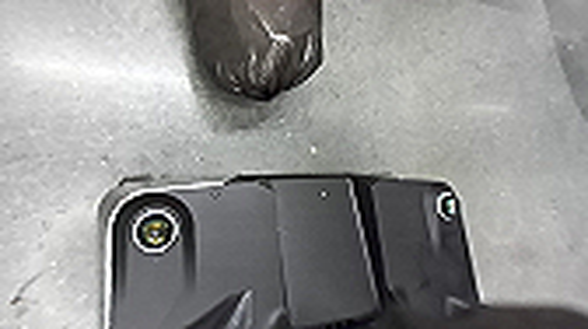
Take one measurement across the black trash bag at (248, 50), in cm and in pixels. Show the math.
Actual size ≈ 25.6 cm
Endpoints: (197, 50), (320, 50)
Size in pixels = 320 - 197 = 123 px
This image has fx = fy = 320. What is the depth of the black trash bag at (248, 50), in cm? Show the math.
Depth = focal length · actual size / size in pixels = 320 · 25.6 / 123 = 66.6 cm
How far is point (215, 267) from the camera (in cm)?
45.4
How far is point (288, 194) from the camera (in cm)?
57.7
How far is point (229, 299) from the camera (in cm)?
13.8
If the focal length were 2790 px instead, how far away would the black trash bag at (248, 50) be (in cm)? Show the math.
Depth = focal length · actual size / size in pixels = 2790 · 25.6 / 123 = 580.7 cm
